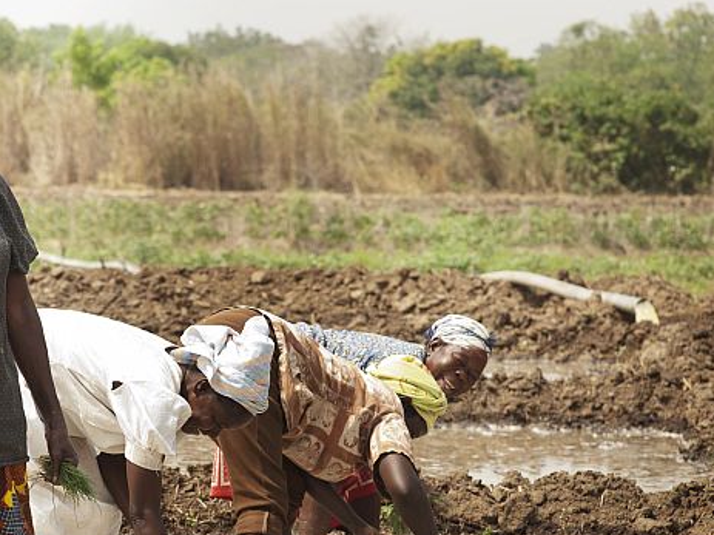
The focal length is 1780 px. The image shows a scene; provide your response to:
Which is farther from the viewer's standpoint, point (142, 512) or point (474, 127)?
point (474, 127)

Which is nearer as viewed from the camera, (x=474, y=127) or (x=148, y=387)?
(x=148, y=387)

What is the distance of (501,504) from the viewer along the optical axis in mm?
8180

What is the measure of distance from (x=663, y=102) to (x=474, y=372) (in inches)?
781

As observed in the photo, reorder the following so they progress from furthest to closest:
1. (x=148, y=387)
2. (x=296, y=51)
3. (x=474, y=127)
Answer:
1. (x=296, y=51)
2. (x=474, y=127)
3. (x=148, y=387)

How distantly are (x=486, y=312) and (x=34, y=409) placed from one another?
9524mm

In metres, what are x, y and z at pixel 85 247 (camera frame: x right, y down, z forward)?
(-2.89, -0.22, 18.92)

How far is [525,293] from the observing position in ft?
51.5

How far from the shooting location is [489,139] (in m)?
26.3

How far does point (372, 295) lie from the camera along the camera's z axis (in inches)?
595

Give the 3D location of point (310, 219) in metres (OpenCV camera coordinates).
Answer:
(-0.55, -0.56, 21.15)

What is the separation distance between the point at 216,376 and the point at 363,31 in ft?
212

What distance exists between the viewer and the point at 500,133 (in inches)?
1060

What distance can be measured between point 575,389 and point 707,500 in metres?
3.53

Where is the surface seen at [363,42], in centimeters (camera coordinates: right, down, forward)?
(22, -865, 6933)

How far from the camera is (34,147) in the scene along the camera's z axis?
85.1 ft

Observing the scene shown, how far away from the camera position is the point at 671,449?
10456 millimetres

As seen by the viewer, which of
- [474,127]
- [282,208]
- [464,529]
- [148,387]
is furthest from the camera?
[474,127]

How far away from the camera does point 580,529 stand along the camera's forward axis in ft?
26.2

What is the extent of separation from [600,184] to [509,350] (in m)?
12.2

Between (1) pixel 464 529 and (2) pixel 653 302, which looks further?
(2) pixel 653 302

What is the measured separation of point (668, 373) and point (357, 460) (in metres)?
6.10

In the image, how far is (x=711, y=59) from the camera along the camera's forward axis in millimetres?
50191
